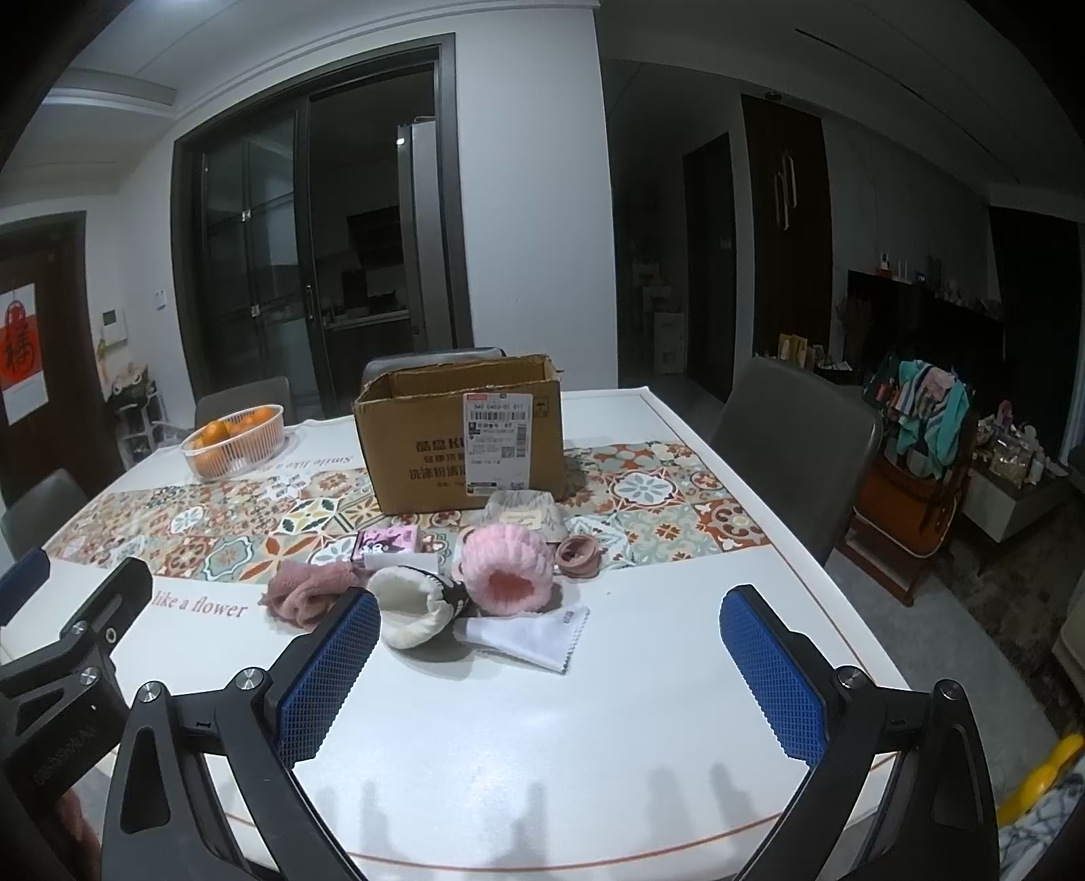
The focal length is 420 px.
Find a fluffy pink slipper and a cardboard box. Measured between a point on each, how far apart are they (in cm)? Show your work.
Fluffy pink slipper: at (506, 564), depth ~ 31.5 cm
Cardboard box: at (408, 414), depth ~ 43.6 cm
Difference across the image ~ 17.9 cm
Depth difference = 43.6 - 31.5 = 12.1 cm
Total distance = sqrt(difference across the image**2 + depth difference**2) = sqrt(17.9**2 + 12.1**2) = 21.6 cm
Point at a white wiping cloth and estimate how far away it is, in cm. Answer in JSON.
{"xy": [536, 638], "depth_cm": 30.6}
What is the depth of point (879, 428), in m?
0.366
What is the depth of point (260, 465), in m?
0.682
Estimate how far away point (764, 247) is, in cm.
213.2
